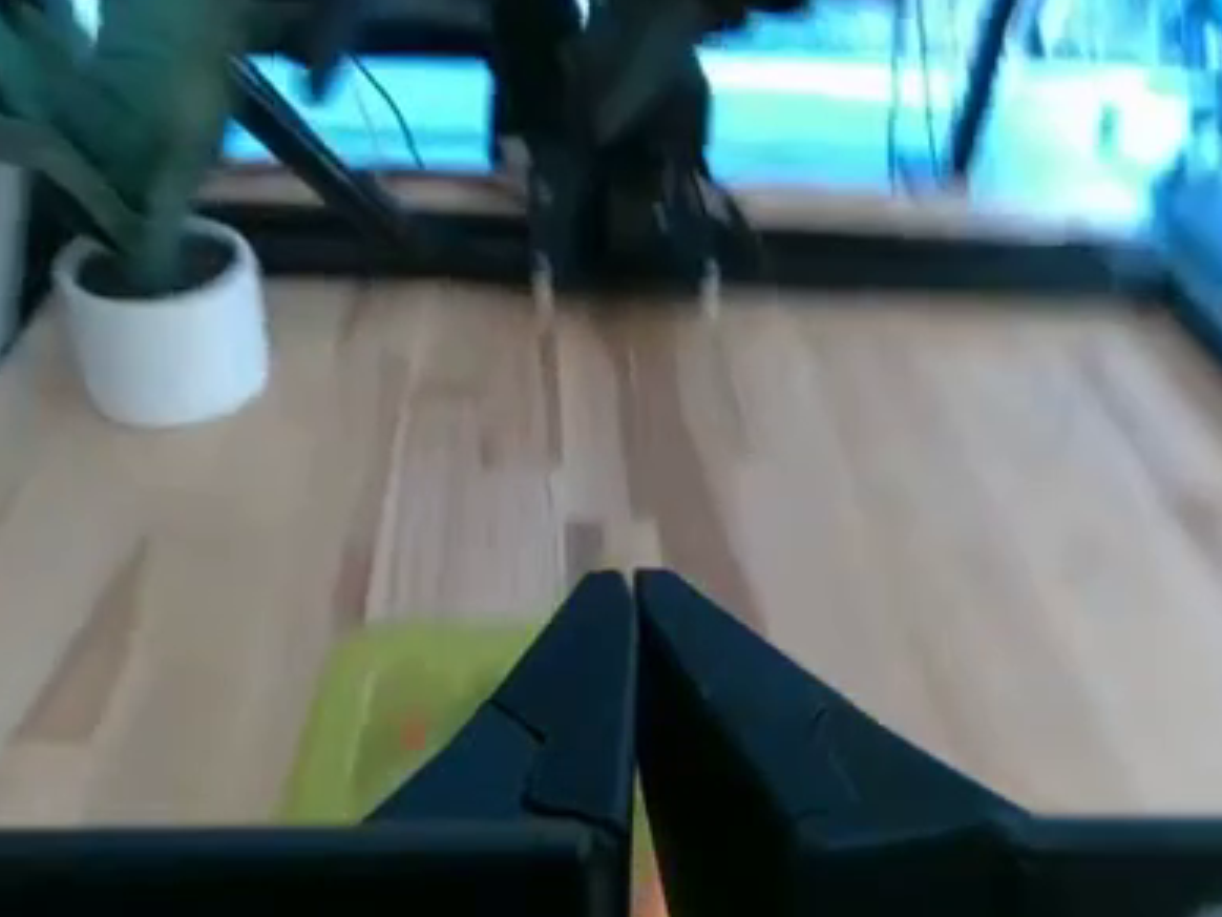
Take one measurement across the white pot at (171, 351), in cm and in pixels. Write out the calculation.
Physical size ≈ 9.5 cm
Edges: (74, 343), (262, 306)
Size in the image = √((262 − 74)² + (343 − 306)²) = 192 px
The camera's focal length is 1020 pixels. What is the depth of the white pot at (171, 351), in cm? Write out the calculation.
Distance from the camera = focal length × physical size ÷ size in the image = 1020 × 9.5 ÷ 192 = 50.5 cm
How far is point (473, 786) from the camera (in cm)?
6.2
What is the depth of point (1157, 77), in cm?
280.6
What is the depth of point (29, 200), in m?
0.59
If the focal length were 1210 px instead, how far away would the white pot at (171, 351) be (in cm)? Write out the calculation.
Distance from the camera = focal length × physical size ÷ size in the image = 1210 × 9.5 ÷ 192 = 59.9 cm
